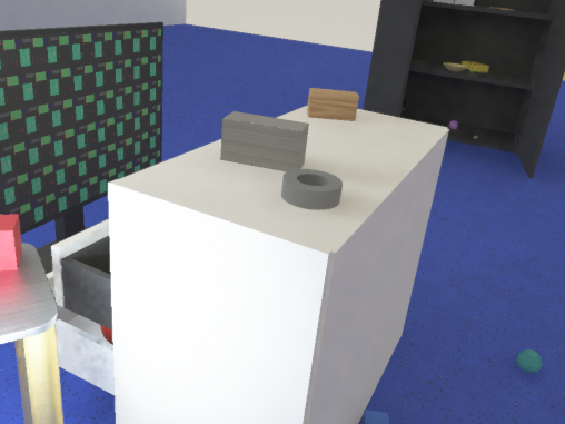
In the actual world, the surface at (x=33, y=76) is how far from the surface at (x=337, y=201)?
(a) 0.660 m
(b) 1.189 m
(a) 0.660 m
For this image, determine the depth of the block at pixel (x=264, y=141).
(a) 0.327 m
(b) 0.573 m
(b) 0.573 m
whats closer to the camera the ball at pixel (x=529, y=361) or the surface at (x=352, y=416)
(a) the surface at (x=352, y=416)
(b) the ball at pixel (x=529, y=361)
(a) the surface at (x=352, y=416)
How far is the surface at (x=352, y=416) from the block at pixel (x=264, y=141)?
(a) 0.242 m
(b) 0.665 m
(c) 0.401 m
(d) 0.146 m
(c) 0.401 m
The surface at (x=79, y=201) — depth?
(a) 1.085 m
(b) 2.004 m
(a) 1.085 m
